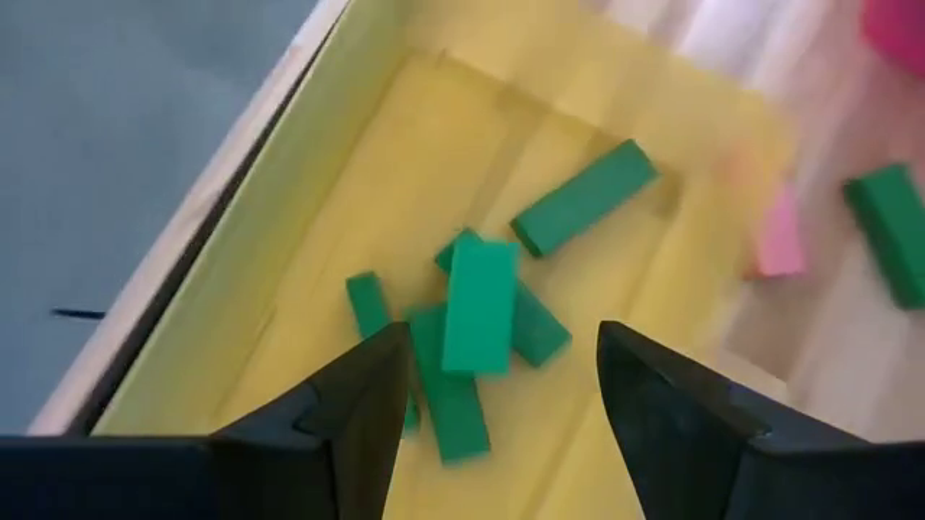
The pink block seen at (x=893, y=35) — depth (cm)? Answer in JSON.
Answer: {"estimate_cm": 25.6}
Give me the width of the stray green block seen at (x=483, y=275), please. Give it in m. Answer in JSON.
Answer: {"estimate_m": 0.029}
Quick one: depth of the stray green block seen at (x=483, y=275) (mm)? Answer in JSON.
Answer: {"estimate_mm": 210}
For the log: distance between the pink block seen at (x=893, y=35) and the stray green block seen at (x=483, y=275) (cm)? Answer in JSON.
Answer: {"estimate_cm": 26.7}
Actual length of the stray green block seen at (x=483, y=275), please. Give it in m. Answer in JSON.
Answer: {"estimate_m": 0.058}
